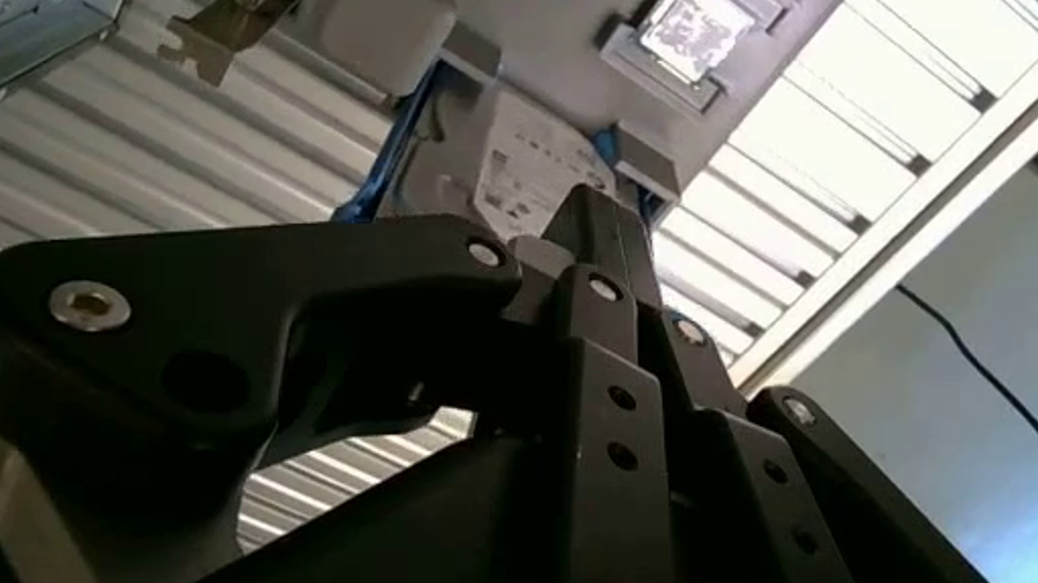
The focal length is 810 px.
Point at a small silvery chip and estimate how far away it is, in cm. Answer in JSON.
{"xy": [695, 27], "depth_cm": 32.6}
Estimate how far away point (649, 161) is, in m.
0.347
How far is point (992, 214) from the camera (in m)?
1.307
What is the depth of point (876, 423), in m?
1.558
